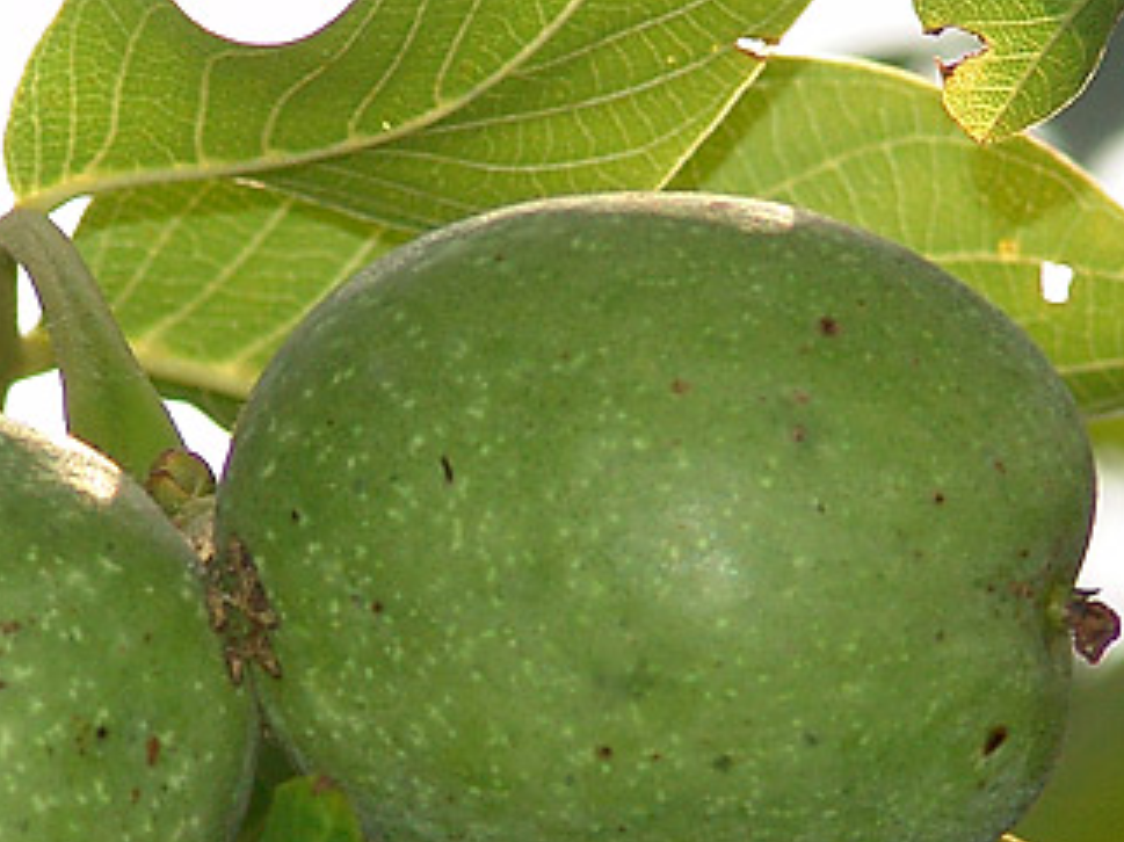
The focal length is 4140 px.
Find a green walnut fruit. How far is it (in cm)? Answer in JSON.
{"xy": [662, 561], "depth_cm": 22.1}
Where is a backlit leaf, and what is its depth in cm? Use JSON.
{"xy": [996, 227], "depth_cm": 27.3}
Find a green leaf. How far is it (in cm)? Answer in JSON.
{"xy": [461, 33], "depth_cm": 24.7}
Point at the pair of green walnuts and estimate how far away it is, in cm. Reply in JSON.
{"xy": [381, 586], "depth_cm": 22.7}
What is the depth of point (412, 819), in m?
0.232
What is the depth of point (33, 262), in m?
0.253
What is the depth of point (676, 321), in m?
0.225
